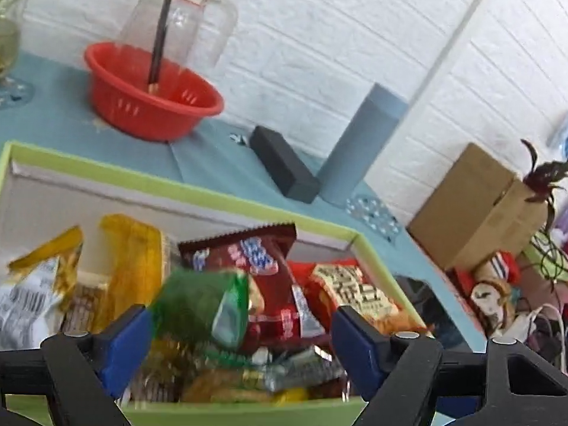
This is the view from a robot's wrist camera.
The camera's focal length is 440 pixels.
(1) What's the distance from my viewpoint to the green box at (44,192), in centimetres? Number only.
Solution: 25.1
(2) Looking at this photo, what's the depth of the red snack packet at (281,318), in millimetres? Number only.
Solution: 226
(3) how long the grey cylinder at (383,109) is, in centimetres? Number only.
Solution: 18.3
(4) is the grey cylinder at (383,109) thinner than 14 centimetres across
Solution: yes
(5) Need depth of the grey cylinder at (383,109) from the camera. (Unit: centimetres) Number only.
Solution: 57.8
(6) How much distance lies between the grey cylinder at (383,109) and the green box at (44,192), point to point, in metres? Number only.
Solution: 0.469
